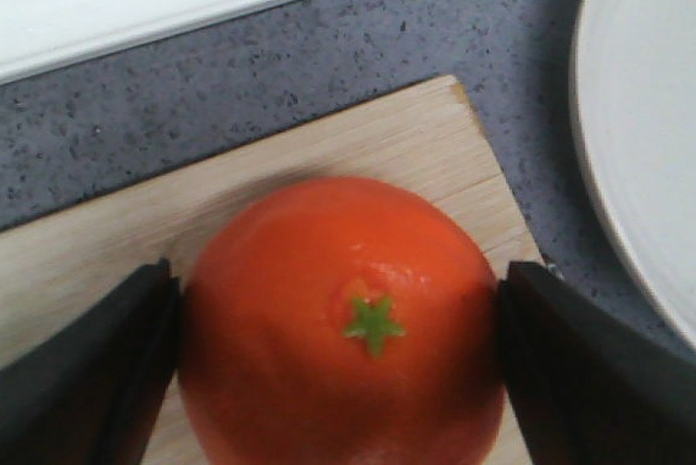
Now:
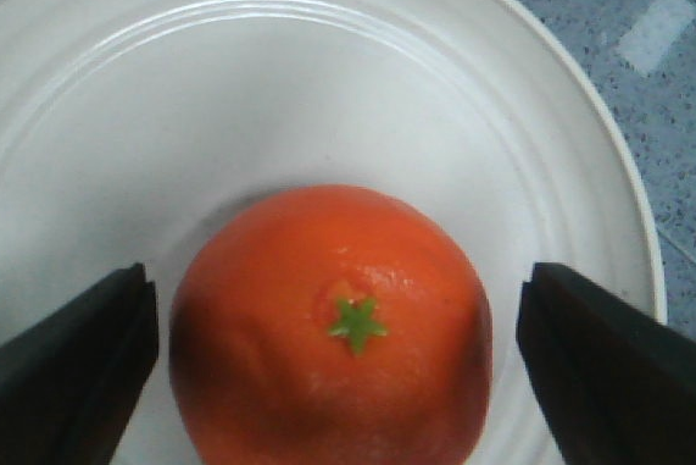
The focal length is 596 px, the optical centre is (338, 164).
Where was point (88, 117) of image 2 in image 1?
out of view
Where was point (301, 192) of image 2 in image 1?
moved
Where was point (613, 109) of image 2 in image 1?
out of view
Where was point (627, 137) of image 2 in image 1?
out of view
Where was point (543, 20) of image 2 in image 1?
out of view
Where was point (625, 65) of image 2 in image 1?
out of view
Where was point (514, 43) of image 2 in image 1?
out of view
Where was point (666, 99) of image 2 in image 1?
out of view
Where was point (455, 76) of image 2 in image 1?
out of view
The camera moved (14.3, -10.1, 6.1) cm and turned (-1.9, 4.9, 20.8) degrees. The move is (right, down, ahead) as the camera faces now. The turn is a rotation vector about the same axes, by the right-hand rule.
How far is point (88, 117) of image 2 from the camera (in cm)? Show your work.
Same point in image 1: out of view, so can't triangulate
Estimated depth ≈ 16.7 cm
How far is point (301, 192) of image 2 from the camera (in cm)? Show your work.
Same point in image 1: it moved, so can't triangulate
Estimated depth ≈ 13.3 cm
